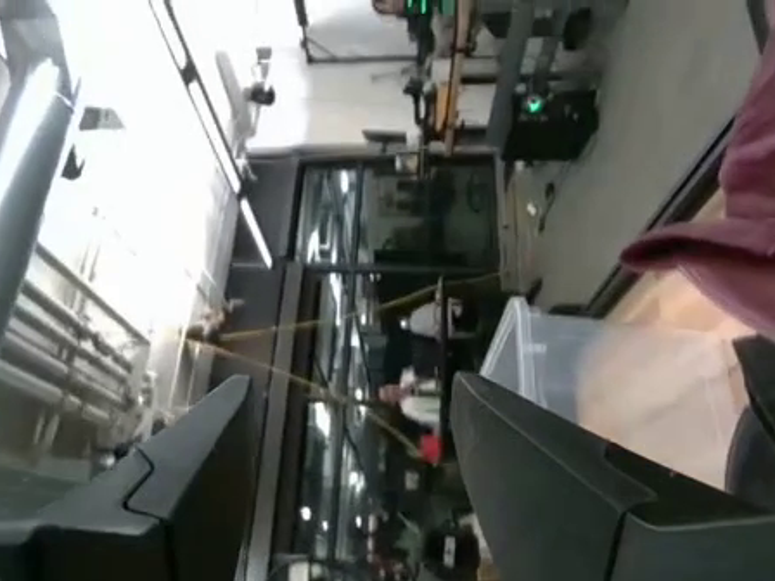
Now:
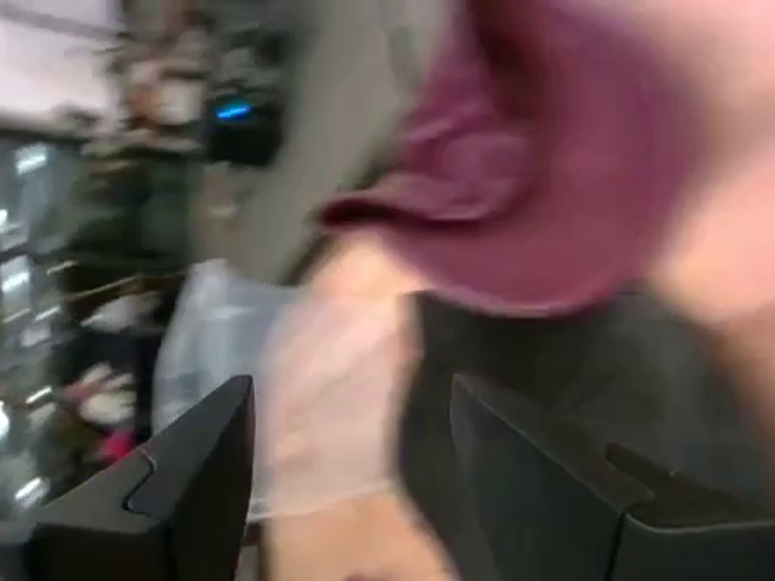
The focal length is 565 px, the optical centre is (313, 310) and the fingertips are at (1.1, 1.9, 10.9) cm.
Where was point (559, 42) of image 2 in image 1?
out of view
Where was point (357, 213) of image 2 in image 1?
[677, 250]
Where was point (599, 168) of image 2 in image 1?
out of view
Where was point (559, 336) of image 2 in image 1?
out of view
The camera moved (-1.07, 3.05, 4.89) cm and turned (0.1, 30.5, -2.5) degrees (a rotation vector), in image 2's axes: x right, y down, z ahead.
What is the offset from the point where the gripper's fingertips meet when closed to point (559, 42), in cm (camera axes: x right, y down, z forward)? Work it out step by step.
In image 1: out of view, so can't triangulate
Depth by eye ≈ 28.8 cm
Right of the camera ≈ 12.7 cm
Down from the camera ≈ -13.8 cm
Offset = (right, down, depth) − fingertips = (12.7, -13.8, 28.8) − (1.1, 1.9, 10.9) = (11.6, -15.7, 17.9) cm
Between the fingers? no
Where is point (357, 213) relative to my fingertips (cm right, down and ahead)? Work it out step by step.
In image 1: (677, 250)
Lens distortion: small
Corrected for the turn = (677, 250) rotated by (-0.1, -30.5, 2.5) degrees = (337, 268)
Parallax in y = 268 − 213 = 55 px
Pixels from centre = 268 − 310 = -42 px
Depth = (focal length × move down − pixels from centre × move ahead) ÷ parallax = (565 × 3.05 − (-42) × 4.89) ÷ 55 = (1723.25 − (-205.38)) ÷ 55 = 1928.63 ÷ 55 = 35.1 cm
Right of the camera = (x − centre x) × depth ÷ focal length = (357 − 313) × 35.1 ÷ 565 = 2.7 cm
Down from the camera = (y − centre y) × depth ÷ focal length = (213 − 310) × 35.1 ÷ 565 = -6.0 cm
Offset = (right, down, depth) − fingertips = (2.7, -6.0, 35.1) − (1.1, 1.9, 10.9) = (1.6, -7.9, 24.2) cm
Between the fingers? no
